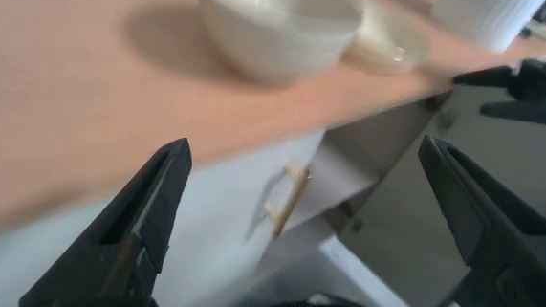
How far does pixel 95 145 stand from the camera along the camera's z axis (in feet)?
0.782

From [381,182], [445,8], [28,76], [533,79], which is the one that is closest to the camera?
[28,76]

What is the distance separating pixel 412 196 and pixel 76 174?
0.709 metres

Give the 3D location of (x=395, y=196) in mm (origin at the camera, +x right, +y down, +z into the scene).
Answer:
(310, 109, 771)

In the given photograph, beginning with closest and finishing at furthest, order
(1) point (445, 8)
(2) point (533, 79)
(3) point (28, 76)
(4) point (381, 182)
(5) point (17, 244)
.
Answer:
(5) point (17, 244), (3) point (28, 76), (2) point (533, 79), (1) point (445, 8), (4) point (381, 182)

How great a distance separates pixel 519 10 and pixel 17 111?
0.707 meters

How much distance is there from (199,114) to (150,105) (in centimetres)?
4.4

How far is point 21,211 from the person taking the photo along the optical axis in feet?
0.630

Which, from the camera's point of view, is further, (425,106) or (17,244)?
(425,106)

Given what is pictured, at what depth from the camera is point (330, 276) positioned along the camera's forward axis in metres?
1.042

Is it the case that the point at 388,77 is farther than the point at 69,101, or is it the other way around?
the point at 388,77

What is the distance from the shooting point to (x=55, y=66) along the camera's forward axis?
293 millimetres

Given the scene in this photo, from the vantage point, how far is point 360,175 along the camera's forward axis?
820mm

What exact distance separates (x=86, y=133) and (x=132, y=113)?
4.2 centimetres

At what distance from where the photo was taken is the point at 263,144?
288 mm

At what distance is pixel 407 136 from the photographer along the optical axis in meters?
0.690

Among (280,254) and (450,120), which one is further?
(280,254)

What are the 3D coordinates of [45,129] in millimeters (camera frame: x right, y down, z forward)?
(-173, -18, 239)

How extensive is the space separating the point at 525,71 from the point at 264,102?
1.140 feet

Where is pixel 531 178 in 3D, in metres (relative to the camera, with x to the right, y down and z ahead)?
(0.478, 0.046, 0.548)

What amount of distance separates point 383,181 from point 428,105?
23.2 centimetres

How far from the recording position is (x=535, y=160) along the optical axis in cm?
53.1

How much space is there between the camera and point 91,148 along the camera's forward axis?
235 millimetres
